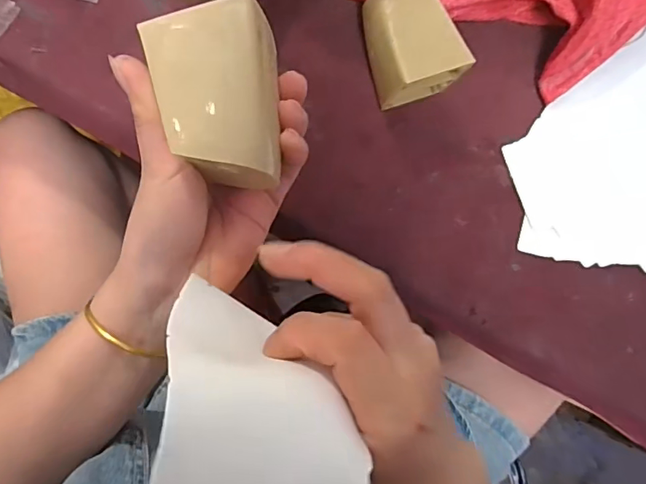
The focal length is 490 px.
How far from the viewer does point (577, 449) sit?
120.8cm

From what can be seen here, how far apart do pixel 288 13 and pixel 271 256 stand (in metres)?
0.258

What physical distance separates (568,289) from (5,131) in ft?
1.761

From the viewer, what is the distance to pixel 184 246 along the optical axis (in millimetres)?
231

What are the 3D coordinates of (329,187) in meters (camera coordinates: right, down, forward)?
(0.002, -0.044, 0.391)

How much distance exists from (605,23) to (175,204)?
33.7 cm

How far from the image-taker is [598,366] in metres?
0.448

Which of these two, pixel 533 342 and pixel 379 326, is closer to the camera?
pixel 379 326

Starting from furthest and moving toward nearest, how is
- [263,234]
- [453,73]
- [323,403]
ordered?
[453,73] → [263,234] → [323,403]

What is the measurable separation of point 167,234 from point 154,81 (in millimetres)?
71

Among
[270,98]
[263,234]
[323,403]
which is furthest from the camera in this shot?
[263,234]

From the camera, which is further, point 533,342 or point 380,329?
point 533,342

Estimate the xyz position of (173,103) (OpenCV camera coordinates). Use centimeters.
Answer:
(-6.7, -6.2, 20.7)

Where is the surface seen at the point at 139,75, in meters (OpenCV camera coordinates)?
(-0.083, -0.075, 0.208)

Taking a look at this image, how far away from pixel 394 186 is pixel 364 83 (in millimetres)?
85

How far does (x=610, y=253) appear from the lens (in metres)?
0.450

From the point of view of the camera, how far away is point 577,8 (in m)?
0.396

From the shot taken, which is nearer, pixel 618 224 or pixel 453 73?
pixel 453 73

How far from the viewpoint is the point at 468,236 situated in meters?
0.419

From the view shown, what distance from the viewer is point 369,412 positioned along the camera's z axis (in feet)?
0.647

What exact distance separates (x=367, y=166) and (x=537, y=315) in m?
0.184

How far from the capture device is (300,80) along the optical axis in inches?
9.47

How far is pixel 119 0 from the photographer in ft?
1.183
